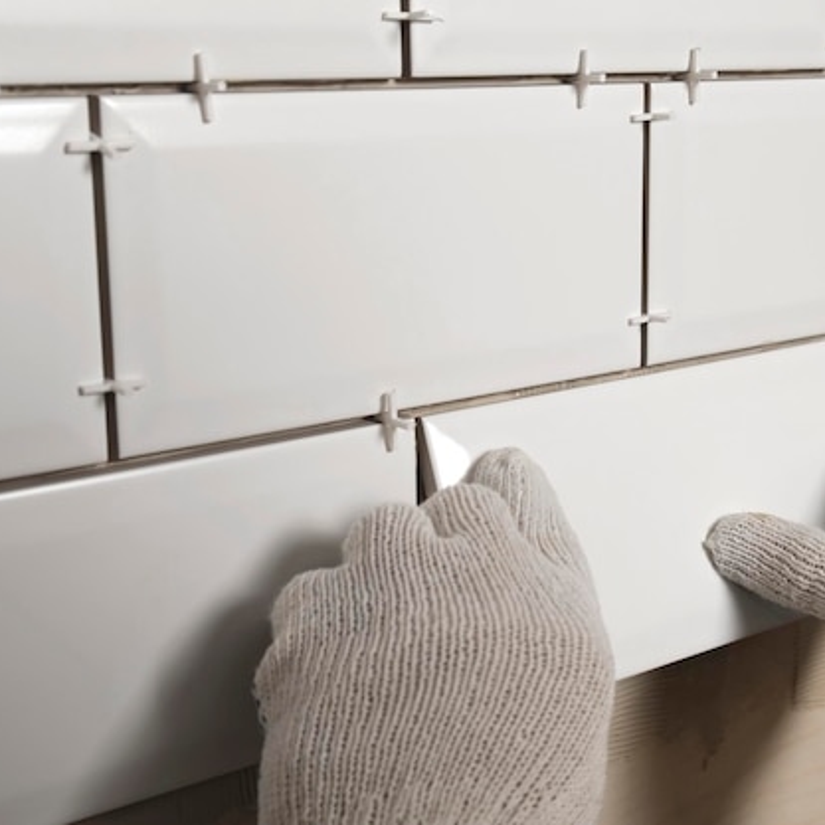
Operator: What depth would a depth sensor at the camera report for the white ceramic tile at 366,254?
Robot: 68 cm
